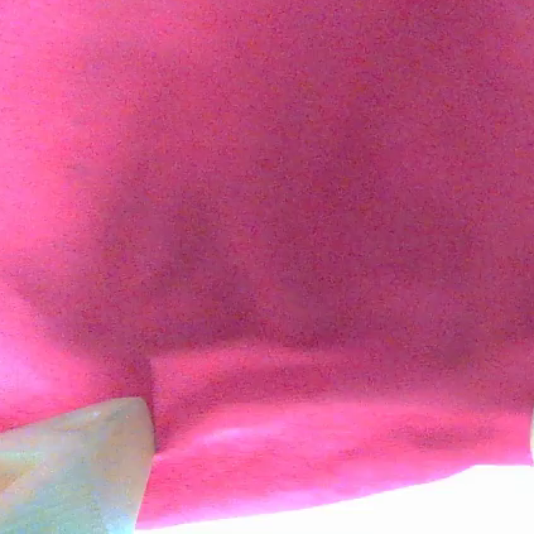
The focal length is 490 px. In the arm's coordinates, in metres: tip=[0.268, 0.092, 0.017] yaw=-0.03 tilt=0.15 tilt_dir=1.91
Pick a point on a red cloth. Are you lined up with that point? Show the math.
Red cloth: pixel (335, 193)
Where the gripper would land: (343, 417)
Error right in the image ≈ 0.000 m
Error up in the image ≈ 0.043 m
Image right, in the arm's axes = (cos(yaw), sin(yaw)) = (cos(-0.03), sin(-0.03)) = (1.000, -0.030)
Image up, in the arm's axes = (-sin(yaw), cos(yaw)) = (0.030, 1.000)
Move = error right · image right + error up · image up = 0.000 · (1.000, -0.030) + 0.043 · (0.030, 1.000) = (0.001, 0.043) m
New position = tip + move = (0.268, 0.092) + (0.001, 0.043) = (0.269, 0.135) m
Distance to move = √(0.001² + 0.043²) = 0.043 m
Lined up (within 0.02 m)? 0.043 ≥ 0.02, so no
